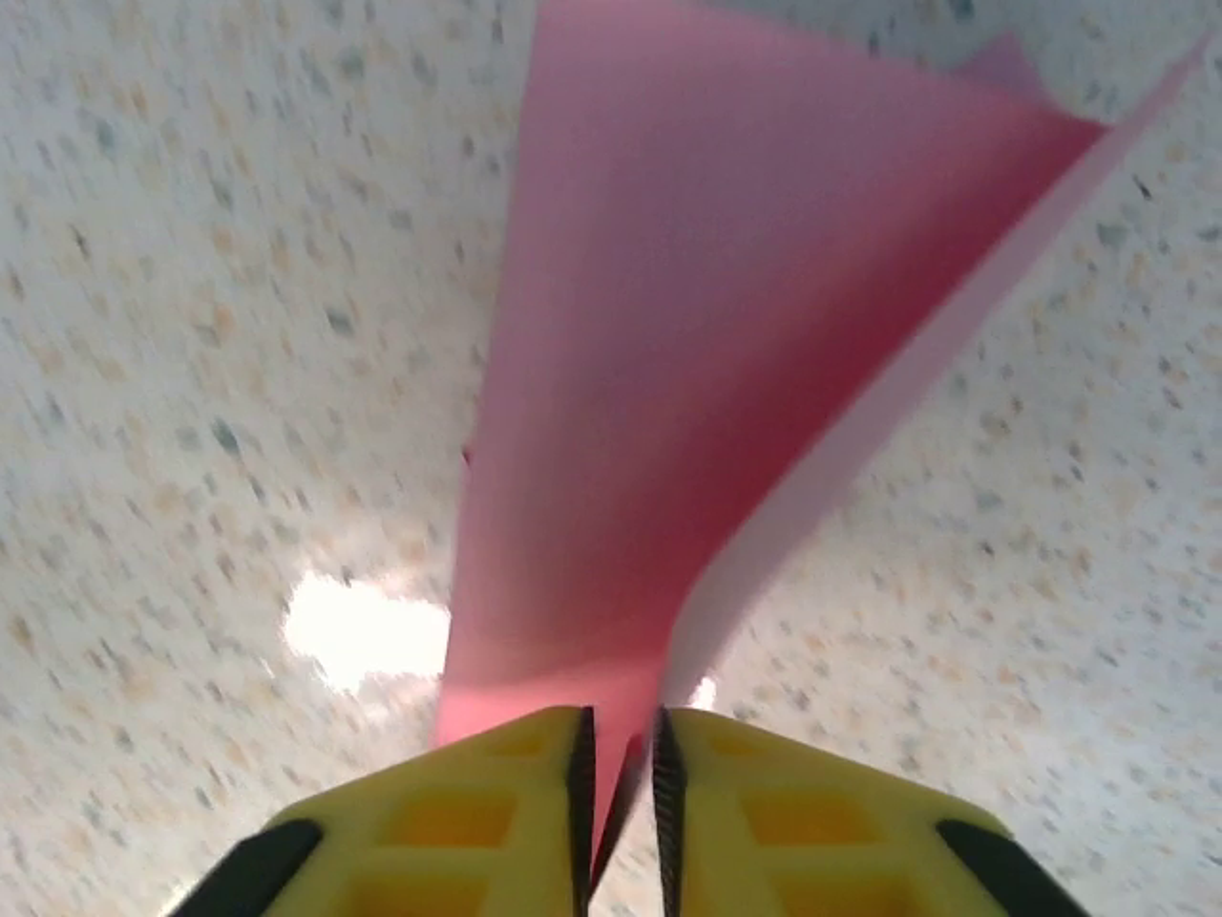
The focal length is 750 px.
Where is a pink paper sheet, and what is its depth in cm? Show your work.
Position in the image: (770, 220)
Edge pixels: (520, 166), (879, 444)
Size in pixels = √((879 − 520)² + (444 − 166)²) = 454 px
Physical size ≈ 6.9 cm
Distance from the camera = focal length × physical size / size in pixels = 750 × 6.9 / 454 = 11.4 cm
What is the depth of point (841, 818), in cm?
6.5
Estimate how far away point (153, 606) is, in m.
0.12
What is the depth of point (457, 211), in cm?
10.8
